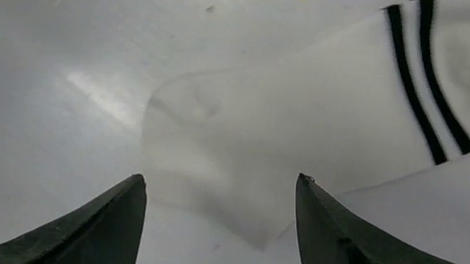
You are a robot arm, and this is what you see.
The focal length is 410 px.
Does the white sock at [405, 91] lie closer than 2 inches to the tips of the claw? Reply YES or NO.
NO

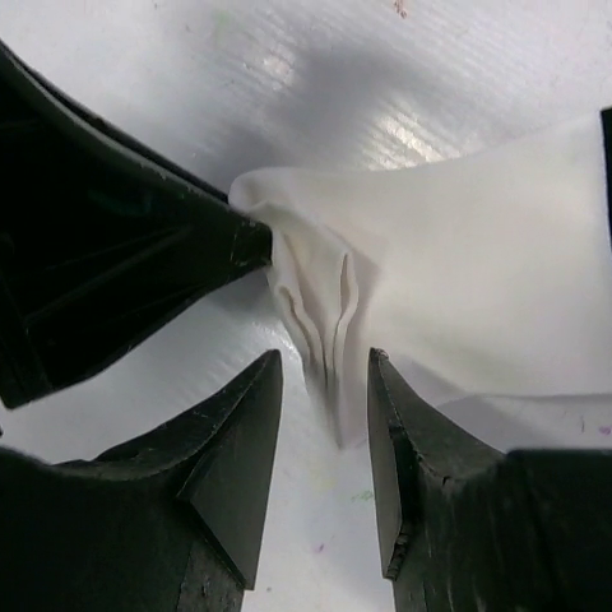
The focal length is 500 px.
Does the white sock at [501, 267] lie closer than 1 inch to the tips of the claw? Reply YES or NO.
NO

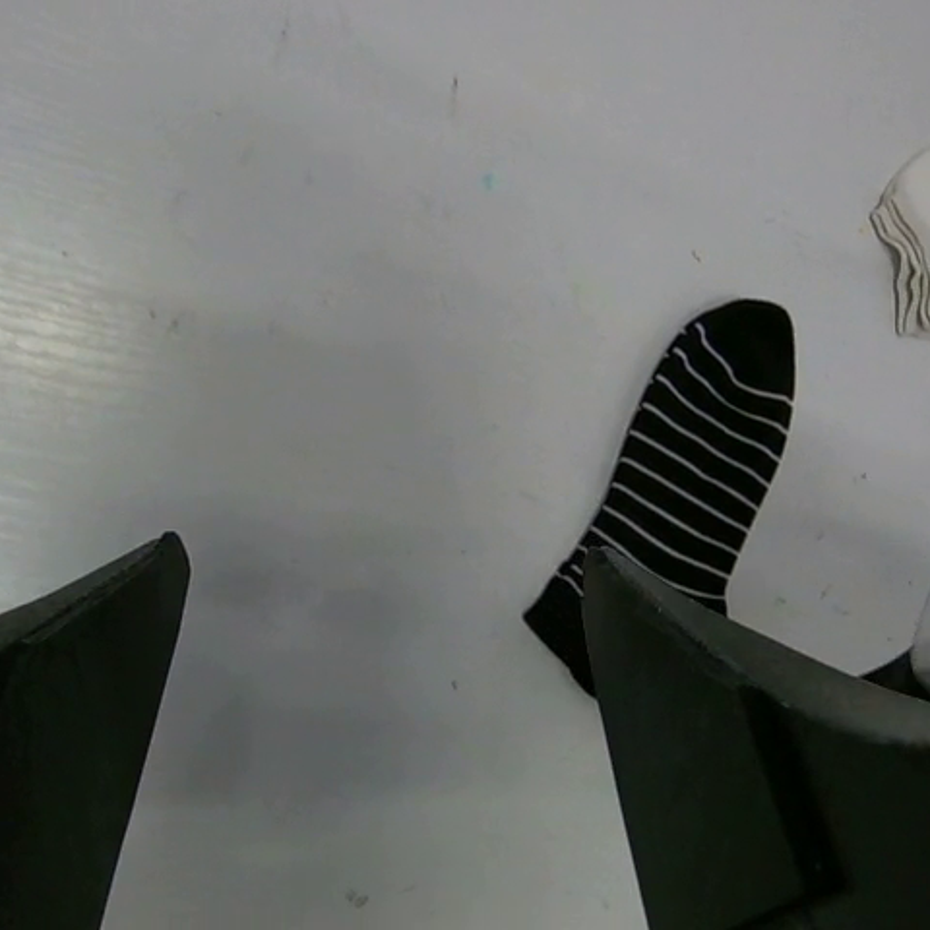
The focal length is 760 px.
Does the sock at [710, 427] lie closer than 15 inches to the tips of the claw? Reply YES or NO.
YES

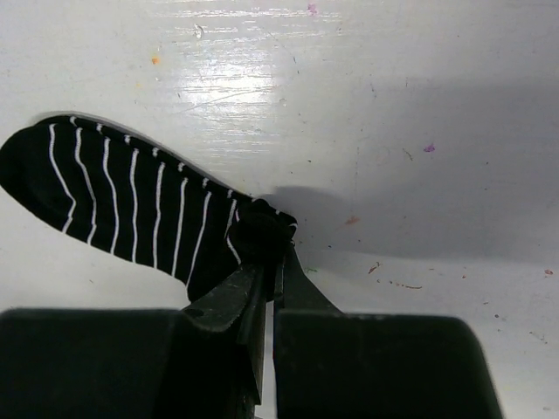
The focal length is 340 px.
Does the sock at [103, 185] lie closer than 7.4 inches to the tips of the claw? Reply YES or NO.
YES

